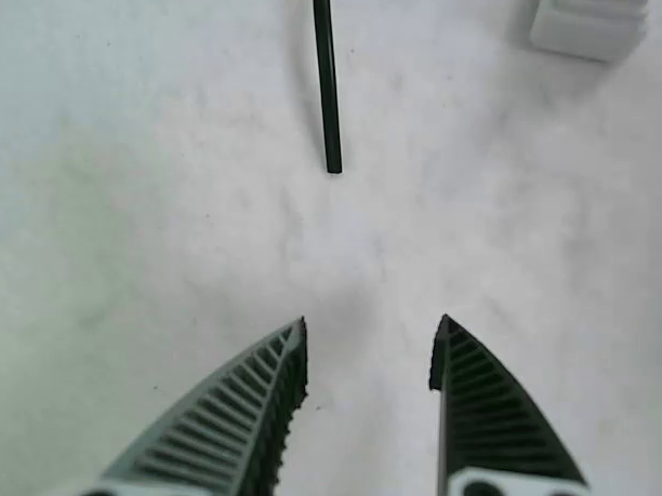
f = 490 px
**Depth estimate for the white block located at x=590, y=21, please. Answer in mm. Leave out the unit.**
131

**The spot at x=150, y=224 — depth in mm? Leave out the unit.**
173

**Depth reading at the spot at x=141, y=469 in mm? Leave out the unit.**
80

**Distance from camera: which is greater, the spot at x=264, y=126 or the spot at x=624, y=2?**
spot at x=264, y=126

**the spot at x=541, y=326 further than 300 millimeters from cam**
Nope.

